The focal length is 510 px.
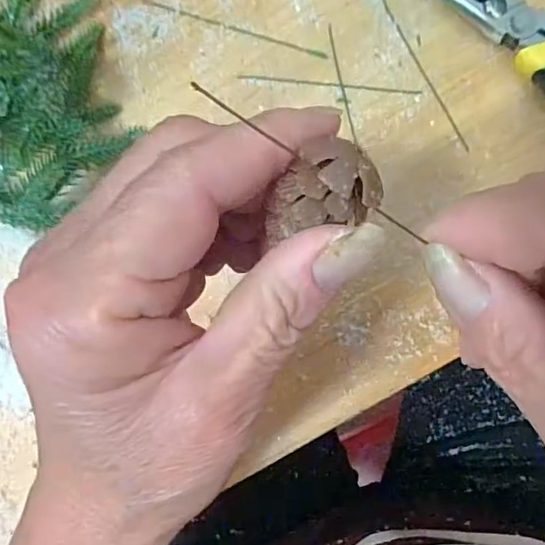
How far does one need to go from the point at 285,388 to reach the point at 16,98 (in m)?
0.175

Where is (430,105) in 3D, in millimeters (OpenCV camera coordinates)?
(78, -81, 251)

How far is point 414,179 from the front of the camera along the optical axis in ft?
0.804

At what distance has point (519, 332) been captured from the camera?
0.374 feet

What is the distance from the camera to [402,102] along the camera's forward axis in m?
0.253

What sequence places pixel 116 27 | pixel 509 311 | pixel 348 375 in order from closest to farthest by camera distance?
pixel 509 311, pixel 348 375, pixel 116 27

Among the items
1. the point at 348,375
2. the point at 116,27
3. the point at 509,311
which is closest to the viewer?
the point at 509,311

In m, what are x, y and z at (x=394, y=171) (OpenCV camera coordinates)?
(0.060, -0.048, 0.247)

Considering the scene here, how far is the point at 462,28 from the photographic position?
252 millimetres

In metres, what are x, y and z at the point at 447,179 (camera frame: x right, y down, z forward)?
(0.084, -0.044, 0.243)

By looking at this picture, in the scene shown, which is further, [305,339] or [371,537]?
[371,537]

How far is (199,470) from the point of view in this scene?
122mm

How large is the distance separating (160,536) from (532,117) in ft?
0.769

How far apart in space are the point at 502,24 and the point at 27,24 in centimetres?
23.9

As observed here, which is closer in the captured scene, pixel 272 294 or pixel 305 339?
pixel 272 294

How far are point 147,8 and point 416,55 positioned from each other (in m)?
0.141

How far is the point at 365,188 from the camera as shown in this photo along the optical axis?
116 millimetres

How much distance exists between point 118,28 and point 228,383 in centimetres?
23.6

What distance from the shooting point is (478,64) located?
0.249m

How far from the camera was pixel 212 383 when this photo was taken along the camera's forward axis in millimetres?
116

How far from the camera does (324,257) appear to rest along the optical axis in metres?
0.117

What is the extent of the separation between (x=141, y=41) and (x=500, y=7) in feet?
0.583

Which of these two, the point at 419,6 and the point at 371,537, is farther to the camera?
the point at 371,537
